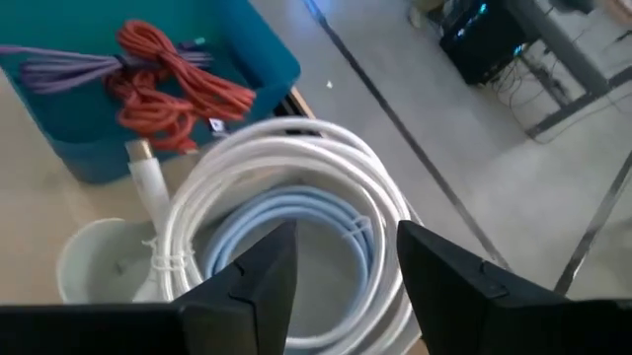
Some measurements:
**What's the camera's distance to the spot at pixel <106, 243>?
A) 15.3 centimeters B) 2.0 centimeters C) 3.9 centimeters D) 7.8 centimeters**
A

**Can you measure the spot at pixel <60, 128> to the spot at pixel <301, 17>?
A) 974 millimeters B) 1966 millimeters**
B

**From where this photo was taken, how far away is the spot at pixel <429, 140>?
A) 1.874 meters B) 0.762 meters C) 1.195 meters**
A

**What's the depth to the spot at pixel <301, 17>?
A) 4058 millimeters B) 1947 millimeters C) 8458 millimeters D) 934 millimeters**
B

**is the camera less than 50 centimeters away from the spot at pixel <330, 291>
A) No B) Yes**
B

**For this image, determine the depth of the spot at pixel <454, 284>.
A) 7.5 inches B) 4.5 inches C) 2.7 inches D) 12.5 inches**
C

